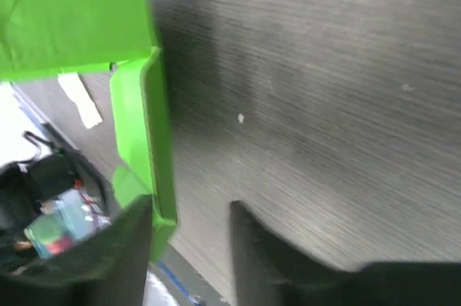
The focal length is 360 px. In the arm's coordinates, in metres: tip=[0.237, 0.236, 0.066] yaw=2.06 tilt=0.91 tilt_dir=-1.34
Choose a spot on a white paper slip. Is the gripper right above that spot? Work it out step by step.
White paper slip: pixel (70, 81)
Spot straight below the gripper: (273, 157)
Offset right in the image ≈ -0.259 m
Offset up in the image ≈ -0.056 m (measured in the arm's xy plane; from this camera angle, the point appears above the landing spot)
Image right, in the arm's axes = (cos(yaw), sin(yaw)) = (cos(2.06), sin(2.06)) = (-0.470, 0.883)
Image up, in the arm's axes = (-sin(yaw), cos(yaw)) = (-0.883, -0.470)
Move = offset right × image right + offset up × image up = -0.259 × (-0.470, 0.883) + (-0.056) × (-0.883, -0.470) = (0.171, -0.202) m
Goal = tip + move = (0.237, 0.236) + (0.171, -0.202) = (0.408, 0.034) m
Distance to move = √(0.171² + (-0.202)²) = 0.265 m
Lined up (within 0.02 m)? 0.265 ≥ 0.02, so no
